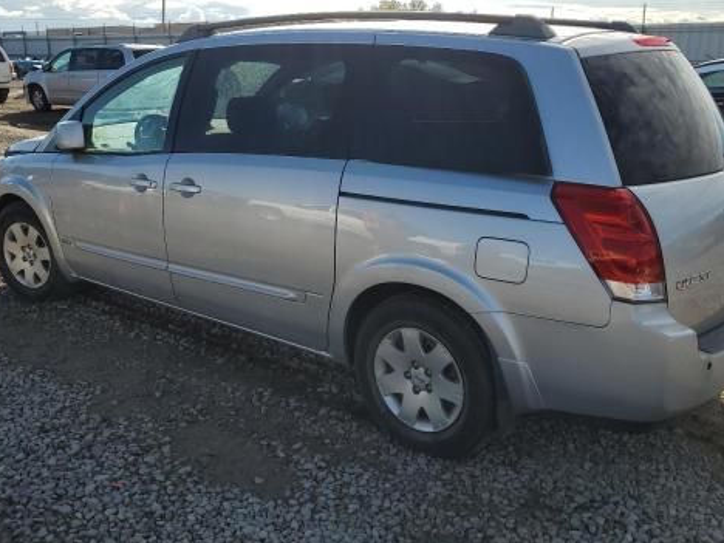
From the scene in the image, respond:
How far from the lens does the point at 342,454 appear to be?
347cm

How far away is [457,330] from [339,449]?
0.83 meters

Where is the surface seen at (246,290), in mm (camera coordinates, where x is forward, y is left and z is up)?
(3895, 578, -93)

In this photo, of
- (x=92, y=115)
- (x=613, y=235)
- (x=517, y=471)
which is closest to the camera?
(x=613, y=235)

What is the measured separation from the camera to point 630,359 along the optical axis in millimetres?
2856

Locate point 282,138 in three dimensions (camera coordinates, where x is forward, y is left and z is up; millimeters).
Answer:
(3726, 384, 641)

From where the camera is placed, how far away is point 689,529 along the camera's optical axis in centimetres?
295

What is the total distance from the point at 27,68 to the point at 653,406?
46683mm

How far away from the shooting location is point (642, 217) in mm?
2804

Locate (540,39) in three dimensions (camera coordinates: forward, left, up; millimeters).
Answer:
(3082, -710, 923)

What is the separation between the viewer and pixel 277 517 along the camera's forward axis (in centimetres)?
301

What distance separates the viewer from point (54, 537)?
2.87 metres

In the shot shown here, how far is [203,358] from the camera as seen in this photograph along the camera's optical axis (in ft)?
14.6

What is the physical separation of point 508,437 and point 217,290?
164cm

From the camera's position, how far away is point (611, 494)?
3.18 m

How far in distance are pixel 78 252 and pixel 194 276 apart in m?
1.15

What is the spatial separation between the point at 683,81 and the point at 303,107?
5.58 feet

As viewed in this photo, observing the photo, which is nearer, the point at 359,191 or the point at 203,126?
the point at 359,191

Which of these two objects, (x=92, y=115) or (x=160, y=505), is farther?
(x=92, y=115)

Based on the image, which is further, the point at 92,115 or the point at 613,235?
the point at 92,115

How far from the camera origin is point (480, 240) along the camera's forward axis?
9.87 feet

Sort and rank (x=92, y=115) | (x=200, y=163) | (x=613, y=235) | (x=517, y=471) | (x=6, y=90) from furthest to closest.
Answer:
(x=6, y=90) > (x=92, y=115) > (x=200, y=163) > (x=517, y=471) > (x=613, y=235)

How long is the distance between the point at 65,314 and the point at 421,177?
3004mm
